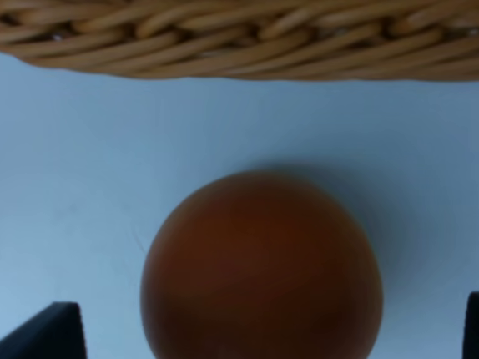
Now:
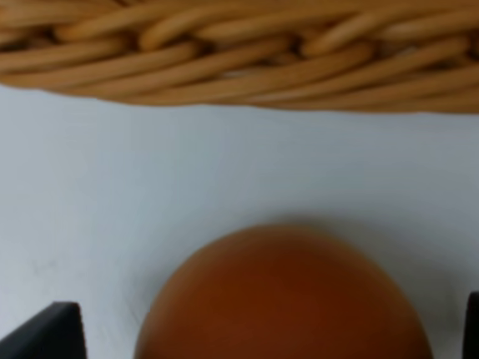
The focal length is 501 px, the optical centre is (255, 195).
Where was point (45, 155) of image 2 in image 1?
[59, 119]
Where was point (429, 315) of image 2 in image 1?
[385, 244]
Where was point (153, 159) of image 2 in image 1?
[151, 120]
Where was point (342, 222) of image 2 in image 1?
[313, 169]
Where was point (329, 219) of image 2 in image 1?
[301, 167]
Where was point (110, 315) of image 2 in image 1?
[122, 251]
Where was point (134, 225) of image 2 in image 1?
[138, 177]
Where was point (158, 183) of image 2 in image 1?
[156, 140]
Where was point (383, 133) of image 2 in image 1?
[347, 92]
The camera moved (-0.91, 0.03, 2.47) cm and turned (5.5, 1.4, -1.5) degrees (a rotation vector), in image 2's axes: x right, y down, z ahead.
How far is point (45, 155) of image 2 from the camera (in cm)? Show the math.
In image 1: (59, 119)
Lens distortion: small
With the camera's turn undone = (59, 119) rotated by (-5.5, -1.4, 1.5) degrees = (48, 162)
Disparity in y = 162 - 155 = 7 px, too small to triangulate
Depth by eye ≈ 14.3 cm
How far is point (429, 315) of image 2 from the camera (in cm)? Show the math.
In image 1: (385, 244)
Lens distortion: small
With the camera's turn undone = (385, 244) rotated by (-5.5, -1.4, 1.5) degrees = (372, 296)
Disparity in x = 372 - 429 = -57 px
Pixels from centre = 372 - 255 = 117 px
Depth = (focal length · move right - pixels from centre · move ahead) / disparity = (501 · (-0.91) - 117 · 2.47) / (-57) = (-455.91 - 288.99) / (-57) = -744.9 / (-57) = 13.1 cm
